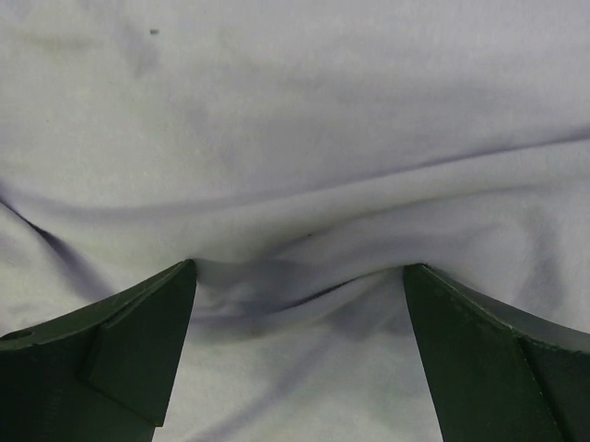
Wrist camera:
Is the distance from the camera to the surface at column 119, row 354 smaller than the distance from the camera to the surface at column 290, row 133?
Yep
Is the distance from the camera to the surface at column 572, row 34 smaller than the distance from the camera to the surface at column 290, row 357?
Yep
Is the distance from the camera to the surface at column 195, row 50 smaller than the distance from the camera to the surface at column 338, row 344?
Yep
